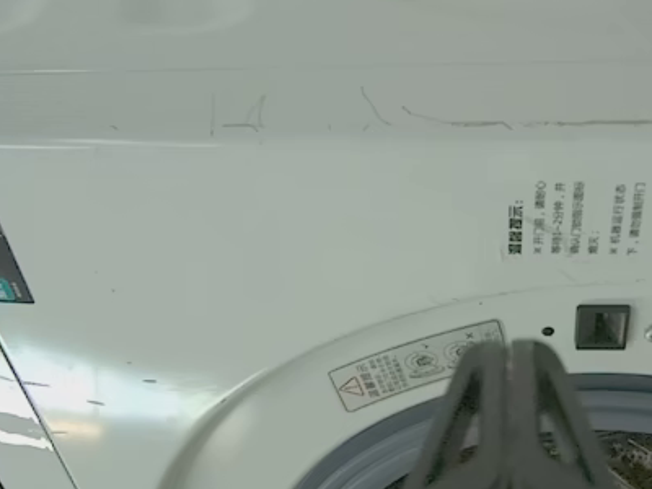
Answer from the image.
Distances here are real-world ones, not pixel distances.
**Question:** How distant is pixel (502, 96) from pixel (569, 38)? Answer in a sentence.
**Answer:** Measured in 3D, the distance from pixel (569, 38) to pixel (502, 96) is 6.4 centimeters.

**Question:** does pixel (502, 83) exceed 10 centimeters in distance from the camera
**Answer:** Yes.

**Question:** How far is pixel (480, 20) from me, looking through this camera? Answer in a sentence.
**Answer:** The distance between the lens and pixel (480, 20) is 34.2 centimeters.

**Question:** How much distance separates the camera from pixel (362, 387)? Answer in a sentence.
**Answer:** In this image, the depth of pixel (362, 387) is roughly 35.9 centimeters.

